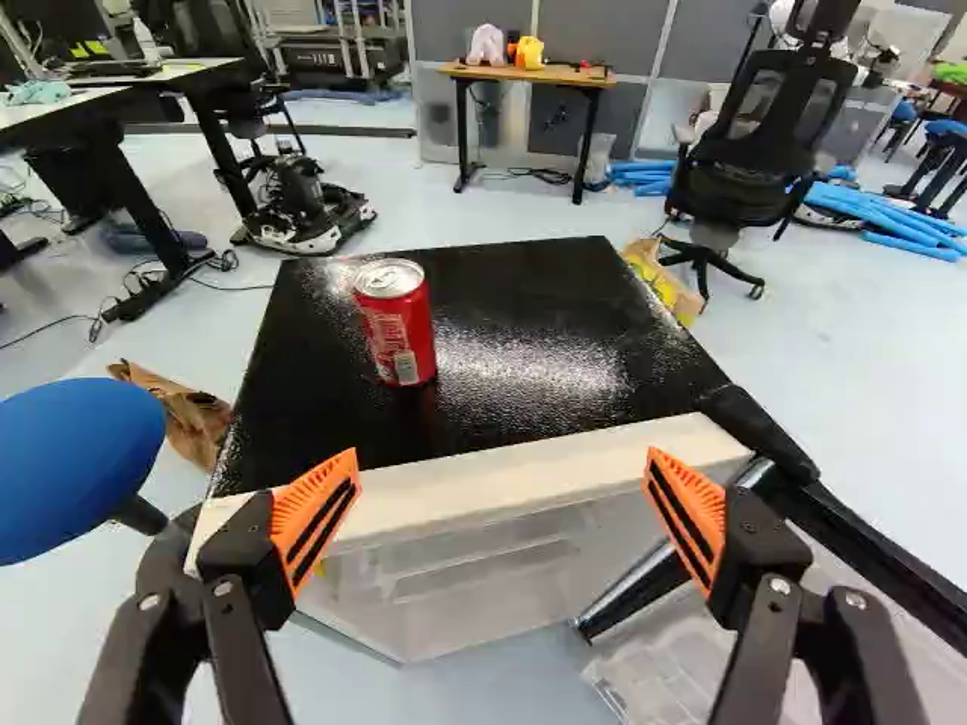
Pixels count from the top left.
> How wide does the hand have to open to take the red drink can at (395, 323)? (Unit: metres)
Roughly 0.053 m
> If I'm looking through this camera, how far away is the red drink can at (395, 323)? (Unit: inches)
Roughly 11.1 in
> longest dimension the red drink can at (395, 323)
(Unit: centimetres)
Roughly 11.2 cm
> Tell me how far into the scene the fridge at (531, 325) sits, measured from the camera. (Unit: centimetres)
Roughly 40.8 cm
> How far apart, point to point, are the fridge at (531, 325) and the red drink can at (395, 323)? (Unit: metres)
Roughly 0.173 m
